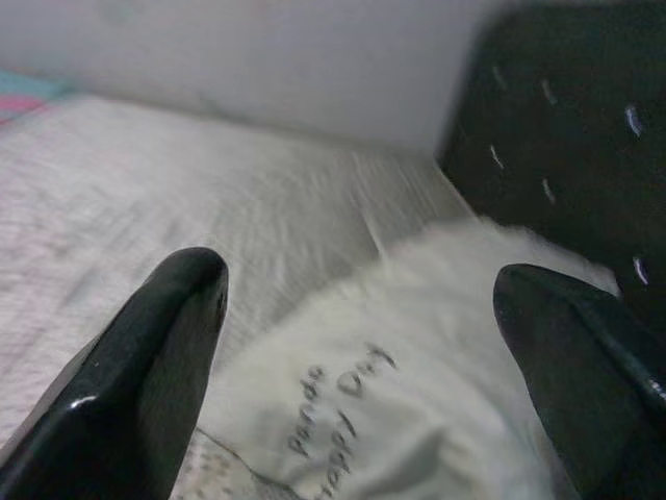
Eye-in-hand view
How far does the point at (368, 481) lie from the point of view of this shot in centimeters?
Around 33.7 centimeters
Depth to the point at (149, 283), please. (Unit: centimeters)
Around 8.1 centimeters
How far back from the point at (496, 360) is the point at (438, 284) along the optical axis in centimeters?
Around 8.6 centimeters
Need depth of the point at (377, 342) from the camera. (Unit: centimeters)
Around 39.1 centimeters
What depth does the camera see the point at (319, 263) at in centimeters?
Around 77.9 centimeters
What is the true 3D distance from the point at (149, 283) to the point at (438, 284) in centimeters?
Around 42.6 centimeters
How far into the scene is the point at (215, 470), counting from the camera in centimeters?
Around 41.0 centimeters
